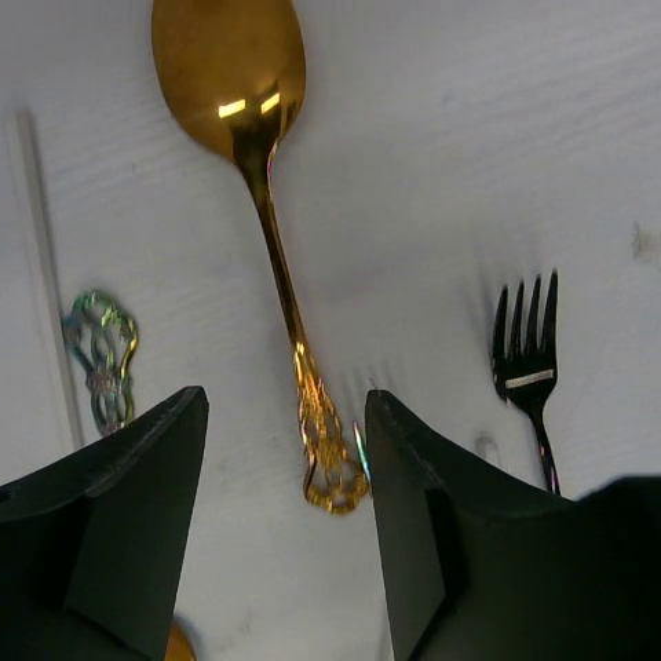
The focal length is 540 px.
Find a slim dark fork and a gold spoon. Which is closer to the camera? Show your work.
Slim dark fork: at (523, 365), depth ≈ 19.7 cm
Gold spoon: at (230, 58), depth ≈ 15.2 cm
Depths: 15.2 < 19.7
Answer: gold spoon
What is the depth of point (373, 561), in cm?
22.6
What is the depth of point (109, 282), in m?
0.19
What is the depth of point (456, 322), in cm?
19.3
